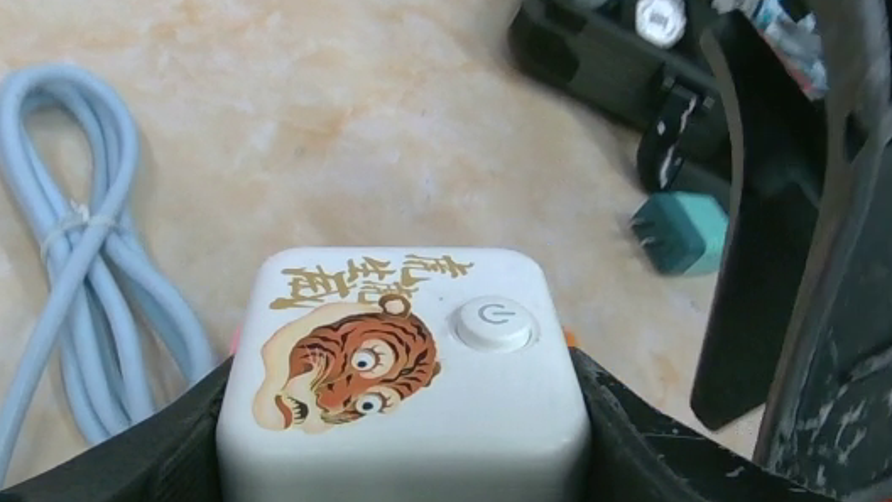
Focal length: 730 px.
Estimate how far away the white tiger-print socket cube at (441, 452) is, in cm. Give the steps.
Physical span ≈ 5.2 cm
Edge pixels: (220, 455), (585, 451)
Span in the image = √((585 - 220)² + (455 - 451)²) = 365 px
Depth = focal length · physical span / span in the image = 730 · 5.2 / 365 = 10.4 cm
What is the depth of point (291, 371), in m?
0.11
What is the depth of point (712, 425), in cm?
21.6
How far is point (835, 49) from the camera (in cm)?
13.1
